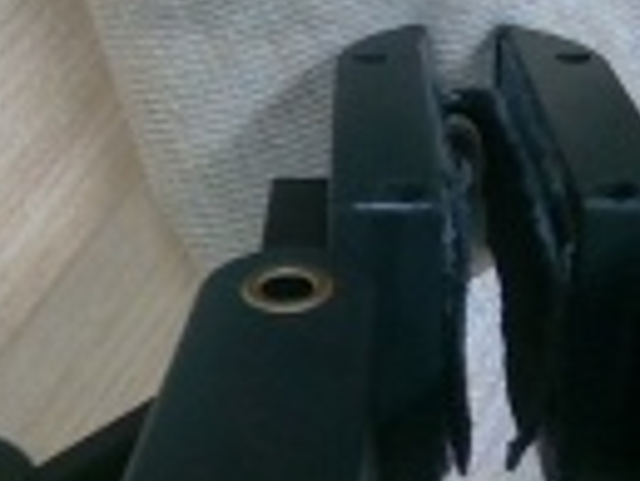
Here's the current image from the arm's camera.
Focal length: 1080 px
1. Is pixel (334,300) or pixel (320,2) the nearer one?
Pixel (334,300), I think.
2. Quick one: depth of pixel (315,61)?
Estimated at 4.0 inches.
3. is pixel (285,354) nearer to camera compared to pixel (300,141)
Yes.
4. Say whether pixel (156,47) is located less than 2 inches from the camera that shot this.
No.
5. how far away is pixel (315,61) from pixel (300,141)
My estimate is 0.3 inches.
6. does the camera sit more than 2 inches from pixel (523,176)
Yes.
